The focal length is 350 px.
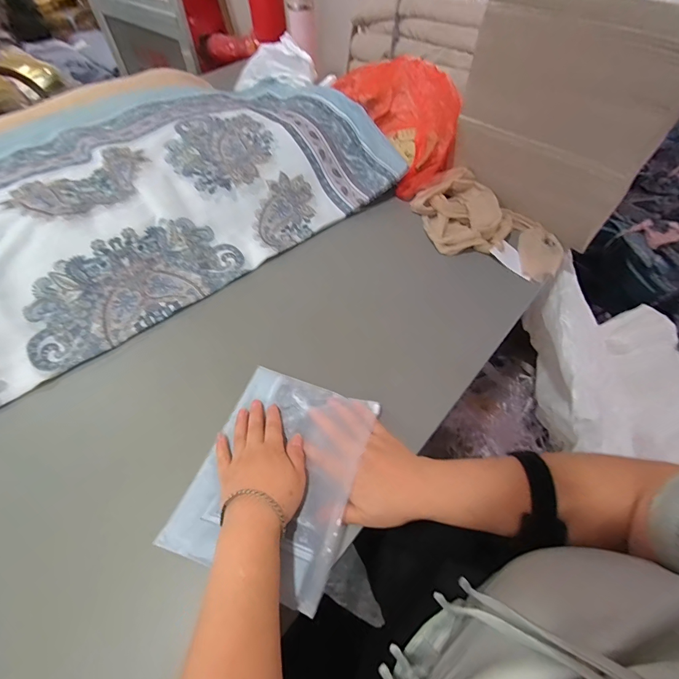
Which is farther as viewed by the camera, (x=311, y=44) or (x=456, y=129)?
(x=311, y=44)

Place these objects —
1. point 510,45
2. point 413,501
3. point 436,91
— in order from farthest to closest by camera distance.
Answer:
1. point 436,91
2. point 510,45
3. point 413,501

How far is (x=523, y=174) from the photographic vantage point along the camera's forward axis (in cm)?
58.0

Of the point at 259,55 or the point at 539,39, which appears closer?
the point at 539,39

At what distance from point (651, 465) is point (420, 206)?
0.498 m

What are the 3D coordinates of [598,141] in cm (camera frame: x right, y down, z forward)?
(37.8, -28.9, 51.1)

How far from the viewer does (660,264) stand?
1.008 meters

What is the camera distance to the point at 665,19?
15.63 inches

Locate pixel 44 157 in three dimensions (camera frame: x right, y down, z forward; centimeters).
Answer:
(-53.2, -32.8, 63.1)

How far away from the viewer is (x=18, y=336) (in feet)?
1.552

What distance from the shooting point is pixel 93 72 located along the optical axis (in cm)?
207.9

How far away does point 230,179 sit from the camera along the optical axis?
62.4cm

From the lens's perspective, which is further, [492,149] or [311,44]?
[311,44]

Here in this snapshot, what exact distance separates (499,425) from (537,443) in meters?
0.083

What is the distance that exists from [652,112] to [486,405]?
649 mm

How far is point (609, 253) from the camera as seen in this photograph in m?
1.081

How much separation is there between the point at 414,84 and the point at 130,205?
1.883ft

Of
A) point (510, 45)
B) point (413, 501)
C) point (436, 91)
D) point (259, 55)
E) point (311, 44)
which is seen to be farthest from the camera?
point (259, 55)

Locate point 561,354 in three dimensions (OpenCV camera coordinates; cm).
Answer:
(40.4, 2.7, 63.6)

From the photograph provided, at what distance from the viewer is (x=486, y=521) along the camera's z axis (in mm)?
319

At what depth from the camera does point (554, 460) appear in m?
0.332

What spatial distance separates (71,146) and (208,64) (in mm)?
828

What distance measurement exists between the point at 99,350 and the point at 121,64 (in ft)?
5.560
